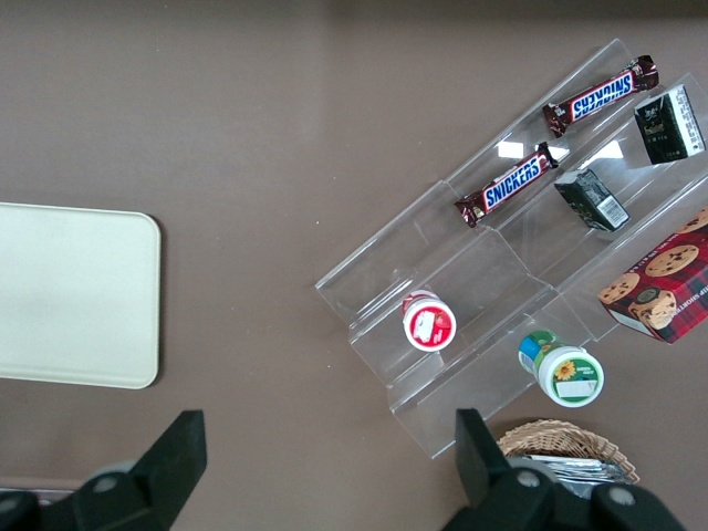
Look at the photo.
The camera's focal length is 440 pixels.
[request] delta depth pixel (279, 468) vs pixel (587, 387), in cm? Digits only.
[reply] 28.4
[request] Between pixel (461, 124) and pixel (279, 468), how far is it, in cm? Digits only.
[reply] 55.9
[request] how far between pixel (486, 326) and pixel (311, 69)
Measure in cm. Digits only.
[reply] 41.8
[request] Any idea how far pixel (430, 99) is from pixel (547, 455), in cm? Digits only.
[reply] 50.2
[request] Estimate the camera's range to pixel (430, 99). Measure in cm. Digits only.
[reply] 58.1
[request] Say the depth of pixel (461, 124). Measure in cm. Digits only.
[reply] 58.3
[request] Range to pixel (486, 326), in cm? Digits only.
[reply] 60.3
